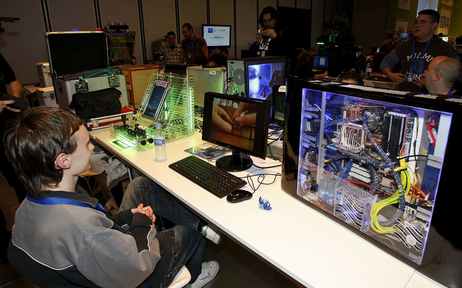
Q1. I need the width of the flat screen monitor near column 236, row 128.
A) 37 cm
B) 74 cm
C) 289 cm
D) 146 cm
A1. A

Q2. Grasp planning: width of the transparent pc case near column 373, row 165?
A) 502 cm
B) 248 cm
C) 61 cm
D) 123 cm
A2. C

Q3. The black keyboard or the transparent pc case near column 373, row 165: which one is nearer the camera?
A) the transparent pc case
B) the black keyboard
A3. A

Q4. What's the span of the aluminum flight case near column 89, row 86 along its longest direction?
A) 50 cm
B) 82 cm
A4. A

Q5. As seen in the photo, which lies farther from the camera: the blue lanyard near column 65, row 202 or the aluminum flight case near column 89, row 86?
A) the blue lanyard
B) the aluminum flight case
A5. B

